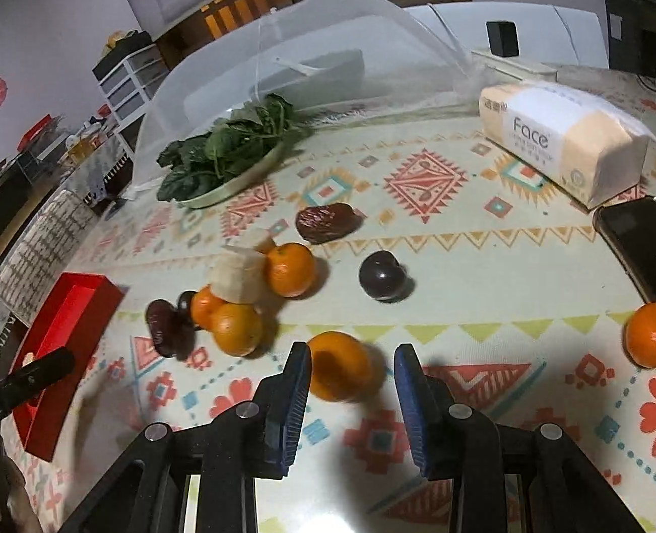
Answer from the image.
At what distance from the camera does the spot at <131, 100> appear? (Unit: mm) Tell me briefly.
Close to 1194 mm.
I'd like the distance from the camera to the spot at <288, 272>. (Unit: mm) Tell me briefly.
Approximately 192 mm.
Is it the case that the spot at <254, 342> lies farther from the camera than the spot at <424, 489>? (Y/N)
Y
